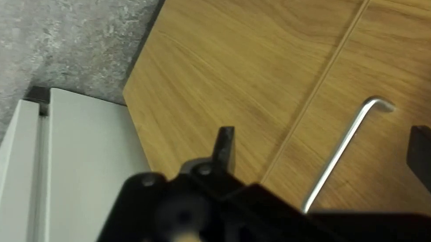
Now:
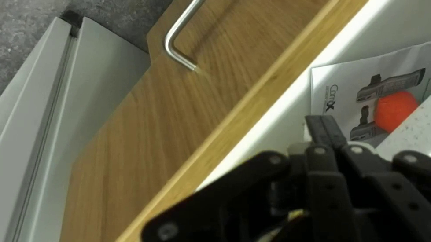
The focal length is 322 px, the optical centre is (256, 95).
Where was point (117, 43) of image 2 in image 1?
[93, 107]
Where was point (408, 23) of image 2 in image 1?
hidden
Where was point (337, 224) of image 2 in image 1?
on the gripper
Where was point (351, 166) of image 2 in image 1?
on the gripper
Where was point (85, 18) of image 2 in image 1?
[53, 89]
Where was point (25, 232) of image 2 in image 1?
out of view
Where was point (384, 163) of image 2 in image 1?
on the gripper
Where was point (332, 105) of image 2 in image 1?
hidden
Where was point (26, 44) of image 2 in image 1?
out of view
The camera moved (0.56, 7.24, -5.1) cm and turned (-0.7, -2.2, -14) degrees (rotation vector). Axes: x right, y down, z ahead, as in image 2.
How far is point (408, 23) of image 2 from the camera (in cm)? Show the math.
In image 1: hidden, so can't triangulate
Depth by eye ~ 34.3 cm
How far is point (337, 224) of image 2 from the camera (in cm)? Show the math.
In image 1: it moves with the camera, so can't triangulate
Depth by eye ~ 8.1 cm
